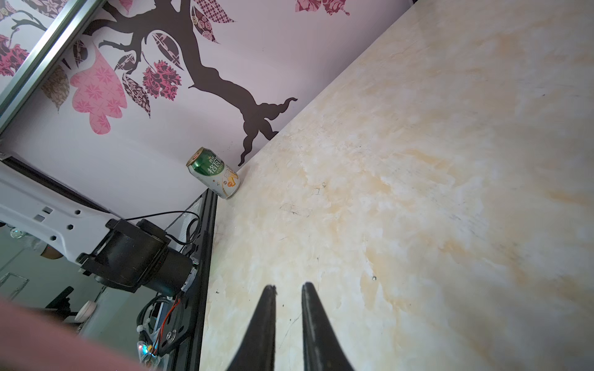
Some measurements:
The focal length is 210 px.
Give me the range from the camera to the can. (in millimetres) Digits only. 447
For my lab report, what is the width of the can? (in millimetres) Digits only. 60
